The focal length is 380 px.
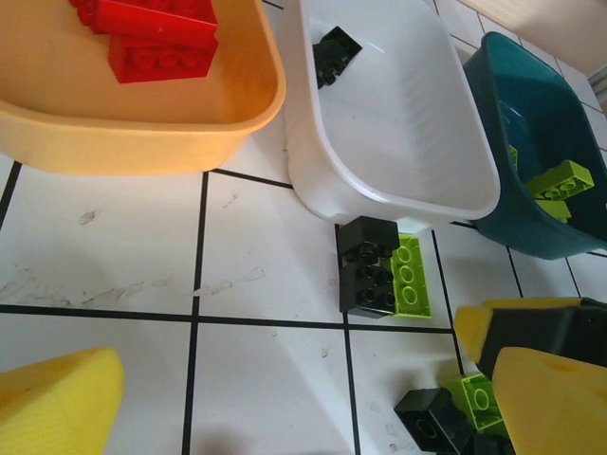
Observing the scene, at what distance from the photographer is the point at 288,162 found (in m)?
0.272

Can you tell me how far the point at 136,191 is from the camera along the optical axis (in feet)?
0.728

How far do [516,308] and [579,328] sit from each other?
2.8 centimetres

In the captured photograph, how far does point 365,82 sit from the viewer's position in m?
0.365

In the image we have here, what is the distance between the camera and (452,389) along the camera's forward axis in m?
0.252

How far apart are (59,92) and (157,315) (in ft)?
0.479

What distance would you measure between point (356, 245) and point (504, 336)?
0.331 ft

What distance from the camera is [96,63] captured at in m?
0.240

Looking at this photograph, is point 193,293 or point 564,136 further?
point 564,136

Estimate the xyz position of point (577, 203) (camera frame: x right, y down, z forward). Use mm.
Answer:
(298, -29, 402)

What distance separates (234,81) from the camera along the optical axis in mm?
267

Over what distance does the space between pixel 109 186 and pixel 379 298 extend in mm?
179

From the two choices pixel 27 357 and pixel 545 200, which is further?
pixel 545 200

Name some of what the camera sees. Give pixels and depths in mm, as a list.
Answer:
- orange tray (142, 133): 166 mm

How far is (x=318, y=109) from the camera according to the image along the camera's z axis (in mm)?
226

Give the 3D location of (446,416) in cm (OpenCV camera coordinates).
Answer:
(8.5, 11.1, 22.0)

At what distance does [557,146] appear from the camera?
44.3 centimetres

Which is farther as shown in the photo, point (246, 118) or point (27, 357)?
point (246, 118)
